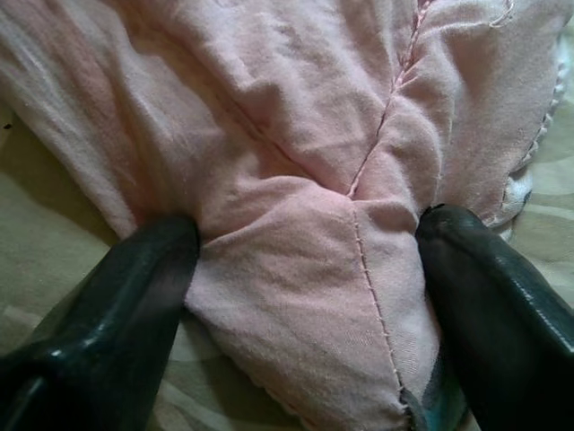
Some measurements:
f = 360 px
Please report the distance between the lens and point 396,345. 0.074 metres
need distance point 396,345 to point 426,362 0.010 metres
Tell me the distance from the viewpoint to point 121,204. 0.092 metres
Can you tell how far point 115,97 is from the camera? 0.089 metres
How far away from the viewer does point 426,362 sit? 0.077 metres
